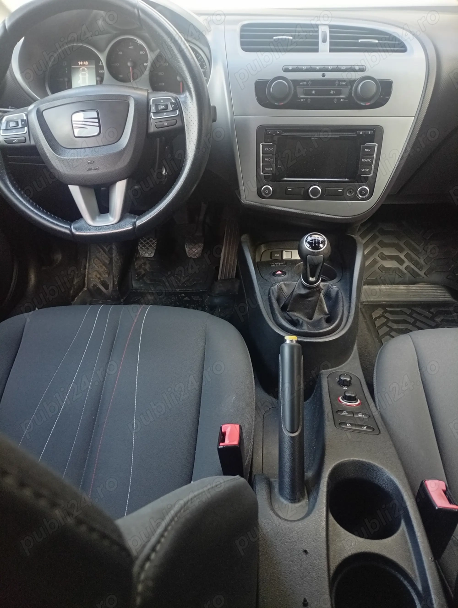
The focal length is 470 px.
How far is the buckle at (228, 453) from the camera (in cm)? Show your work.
Endpoints: (228, 423), (231, 475)
True size ≈ 7.6 cm
Apparent size = √((231 − 228)² + (475 − 423)²) = 52 px
Distance = focal length × true size ÷ apparent size = 470 × 7.6 ÷ 52 = 68.7 cm
